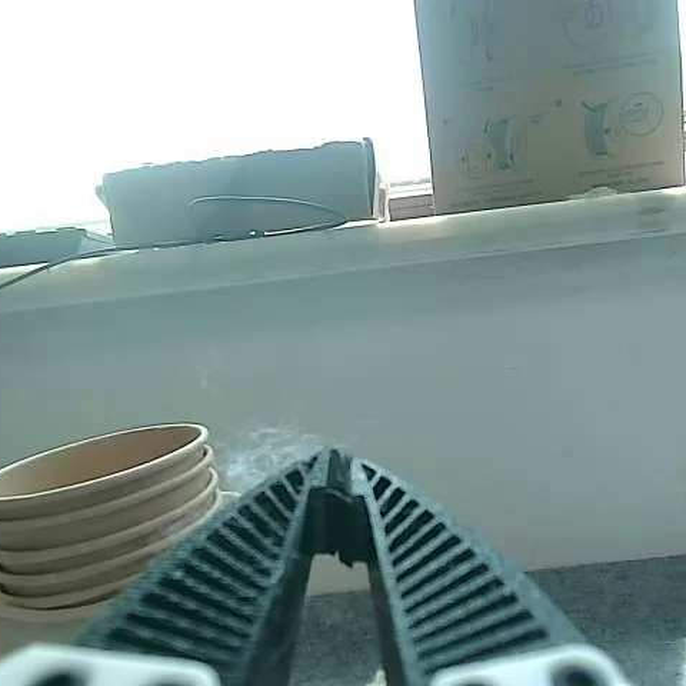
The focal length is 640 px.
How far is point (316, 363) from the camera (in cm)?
47.5
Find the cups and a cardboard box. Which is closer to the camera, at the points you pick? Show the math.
Cups: at (96, 493), depth ≈ 18.5 cm
Cardboard box: at (546, 93), depth ≈ 46.8 cm
Compare the depths: 18.5 < 46.8
Closer: cups
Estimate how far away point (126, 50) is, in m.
0.787
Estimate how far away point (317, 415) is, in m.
0.480
